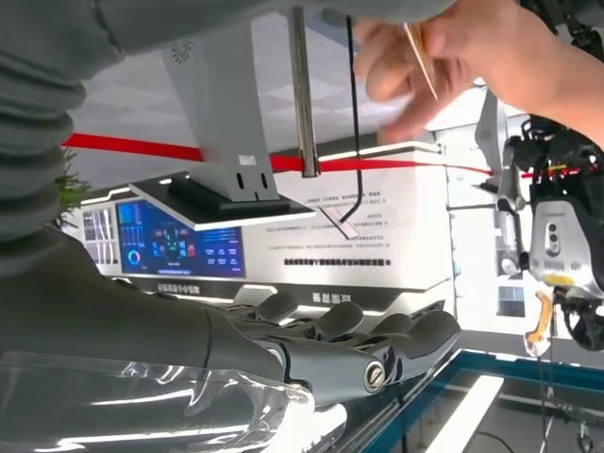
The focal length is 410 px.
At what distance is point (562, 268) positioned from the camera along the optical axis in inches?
61.33

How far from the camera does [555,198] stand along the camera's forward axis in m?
1.583

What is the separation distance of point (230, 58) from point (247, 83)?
93mm

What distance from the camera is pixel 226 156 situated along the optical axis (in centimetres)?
128.2

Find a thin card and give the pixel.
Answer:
[421, 49]

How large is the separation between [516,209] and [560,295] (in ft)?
1.421

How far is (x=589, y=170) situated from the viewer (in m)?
1.507

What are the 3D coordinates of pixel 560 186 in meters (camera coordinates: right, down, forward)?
(1.090, -0.170, 1.639)

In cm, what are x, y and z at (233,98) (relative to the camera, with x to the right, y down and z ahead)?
(-22.0, -41.6, 134.2)

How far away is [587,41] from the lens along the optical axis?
5.307 ft

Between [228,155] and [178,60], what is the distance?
360 mm

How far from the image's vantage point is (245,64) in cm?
139.4

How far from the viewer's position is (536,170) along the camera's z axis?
5.655ft

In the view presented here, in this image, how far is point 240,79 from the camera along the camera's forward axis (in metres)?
1.370
